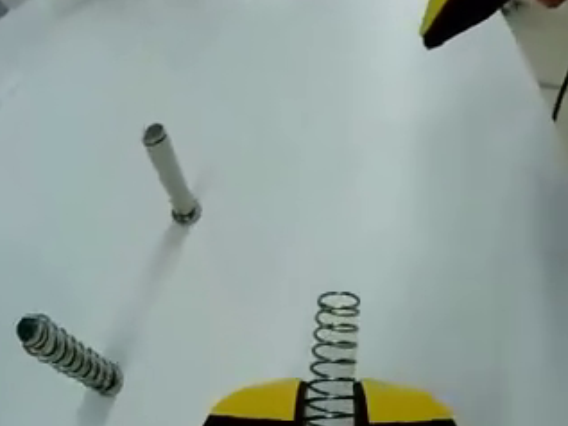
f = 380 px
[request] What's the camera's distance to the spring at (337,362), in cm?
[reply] 14.5 centimeters
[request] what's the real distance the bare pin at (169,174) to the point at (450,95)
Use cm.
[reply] 20.7 centimeters
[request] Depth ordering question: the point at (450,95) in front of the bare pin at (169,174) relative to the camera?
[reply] no
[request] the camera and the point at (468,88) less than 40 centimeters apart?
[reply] yes
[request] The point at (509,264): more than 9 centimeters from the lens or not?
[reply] yes
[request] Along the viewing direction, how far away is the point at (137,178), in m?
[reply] 0.229 meters
